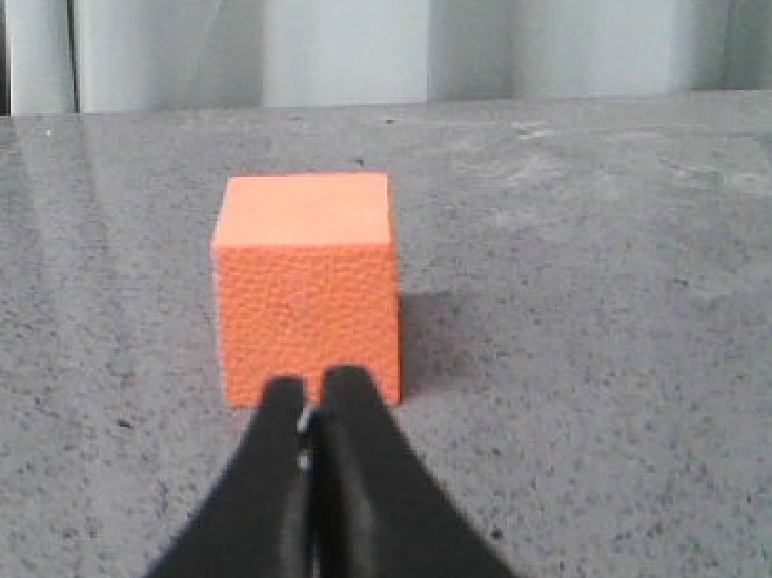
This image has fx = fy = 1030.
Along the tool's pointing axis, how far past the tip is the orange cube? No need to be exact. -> 20 centimetres
